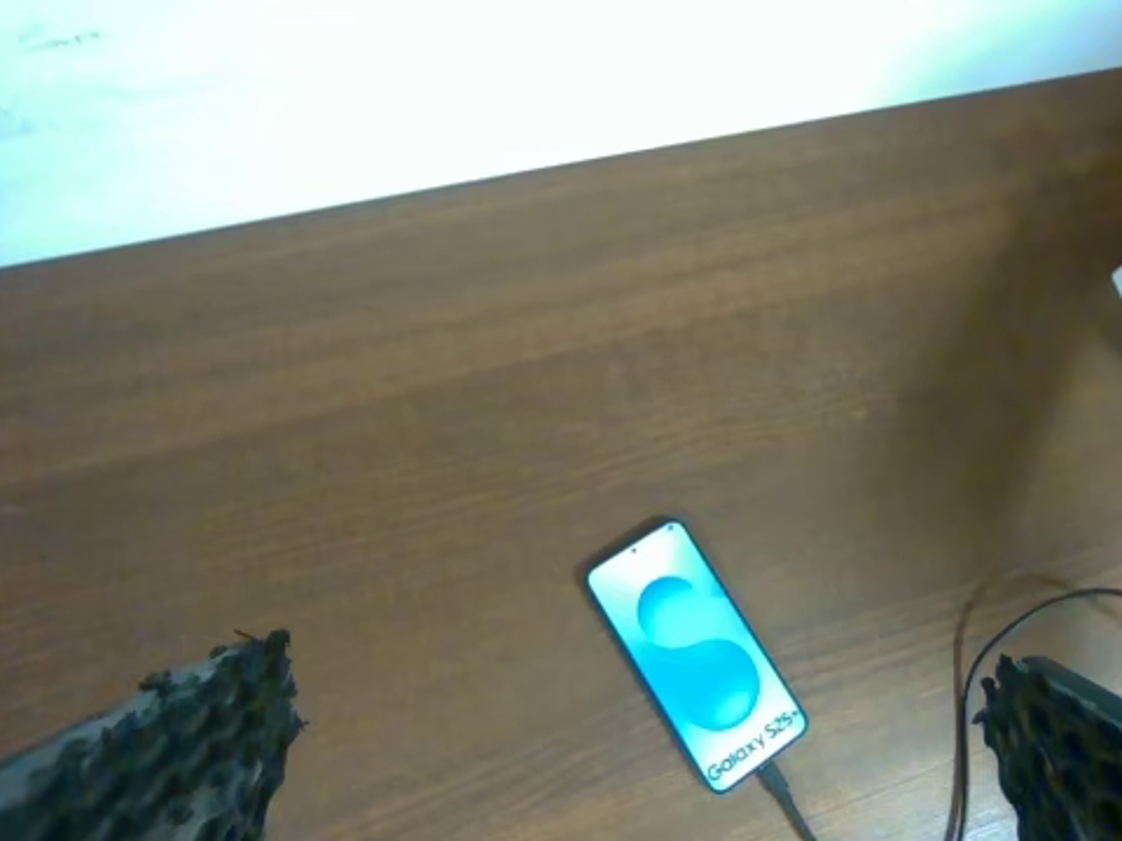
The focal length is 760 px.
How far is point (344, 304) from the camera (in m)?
0.521
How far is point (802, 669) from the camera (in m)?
0.495
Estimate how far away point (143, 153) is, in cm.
44.0
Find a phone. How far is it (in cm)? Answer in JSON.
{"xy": [735, 716], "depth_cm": 47.1}
